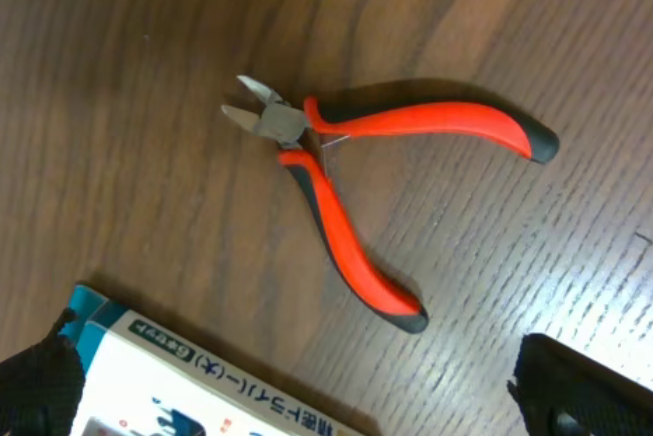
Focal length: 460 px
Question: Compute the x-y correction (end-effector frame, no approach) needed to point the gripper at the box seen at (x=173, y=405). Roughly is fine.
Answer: 0.05 m left; 0.07 m down

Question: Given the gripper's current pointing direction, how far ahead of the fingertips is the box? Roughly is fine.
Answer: 0.05 m

